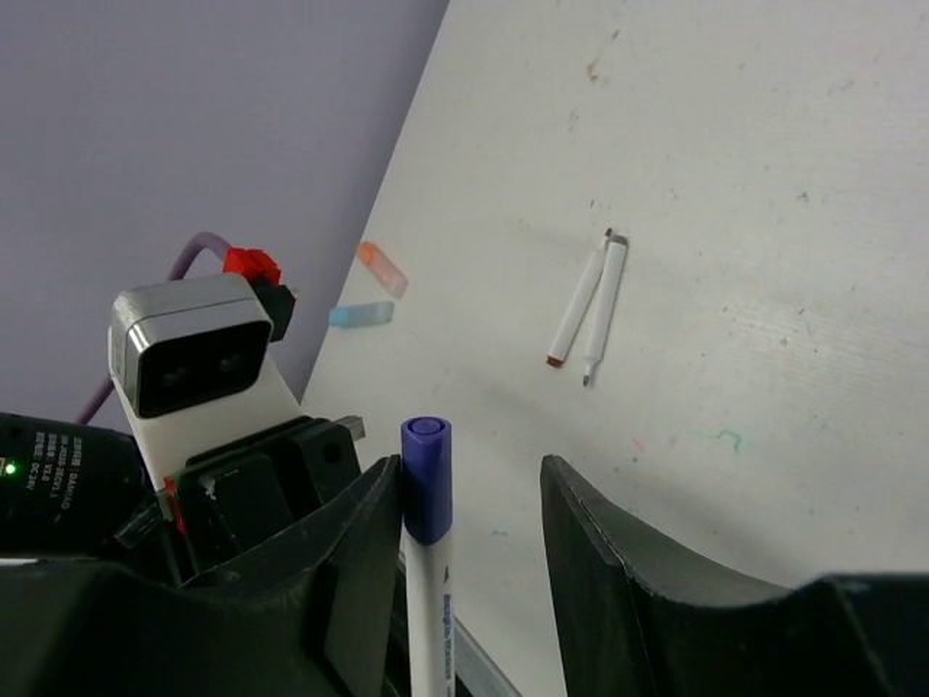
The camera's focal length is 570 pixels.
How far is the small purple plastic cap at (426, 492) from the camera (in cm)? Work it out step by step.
Real size ≈ 3.2 cm
Edges: (425, 417), (428, 545)
Size in pixels = sqrt((428 - 425)^2 + (545 - 417)^2) = 128 px
Depth = focal length * real size / size in pixels = 570 * 3.2 / 128 = 14.2 cm
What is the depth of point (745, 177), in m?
0.359
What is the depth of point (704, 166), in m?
0.383
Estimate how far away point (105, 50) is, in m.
0.553
